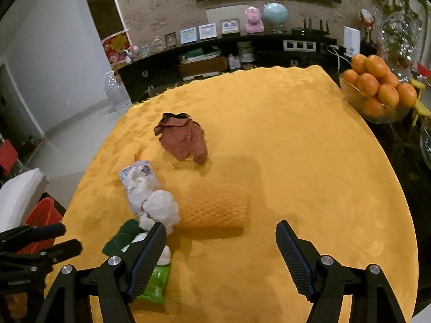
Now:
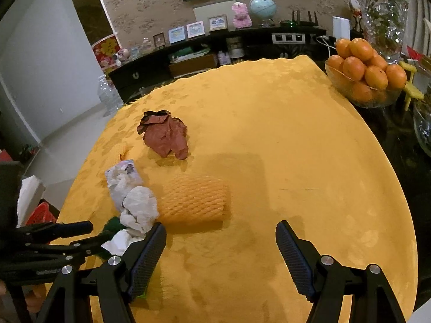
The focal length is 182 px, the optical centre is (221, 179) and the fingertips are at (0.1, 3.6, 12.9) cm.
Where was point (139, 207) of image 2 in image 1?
[160, 211]
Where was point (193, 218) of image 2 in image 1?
[214, 224]
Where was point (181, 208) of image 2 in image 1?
[203, 214]
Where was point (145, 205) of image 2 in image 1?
[166, 210]
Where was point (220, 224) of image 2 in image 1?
[241, 231]
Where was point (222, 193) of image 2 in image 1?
[243, 200]
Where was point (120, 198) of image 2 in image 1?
[138, 201]
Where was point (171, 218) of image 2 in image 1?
[192, 223]
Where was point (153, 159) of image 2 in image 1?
[169, 161]
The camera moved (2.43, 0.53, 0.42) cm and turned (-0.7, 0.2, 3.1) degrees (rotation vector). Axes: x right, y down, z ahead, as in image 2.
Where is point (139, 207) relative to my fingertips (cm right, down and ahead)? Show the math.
Match in image 1: (160, 211)
Lens distortion: too large to triangulate
Depth ≈ 17.6 cm
Right of the camera ≈ -8.7 cm
Down from the camera ≈ 3.0 cm
From the fingertips = (right, down, depth) − fingertips = (-8.7, 3.0, 17.6) − (0.1, 3.6, 12.9) = (-8.8, -0.6, 4.7) cm
Would closing now pinch that exact spot? no
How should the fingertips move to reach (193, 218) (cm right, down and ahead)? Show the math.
Match in image 1: (214, 224)
Lens distortion: small
Without the rotation = (214, 224) rotated by (0.7, -0.2, -3.1) degrees = (216, 222)
Shift in x = 216 − 193 = 23 px
Pixels from centre = 216 − 221 = -5 px
Depth = (focal length × move right − pixels from centre × move ahead) / shift = (182 × 2.43 − (-5) × 0.42) / 23 = (442.26 − (-2.1)) / 23 = 444.36 / 23 = 19.3 cm
Right of the camera ≈ -3.0 cm
Down from the camera ≈ 4.3 cm
From the fingertips = (right, down, depth) − fingertips = (-3.0, 4.3, 19.3) − (0.1, 3.6, 12.9) = (-3.1, 0.7, 6.4) cm
Would closing now pinch that exact spot? no
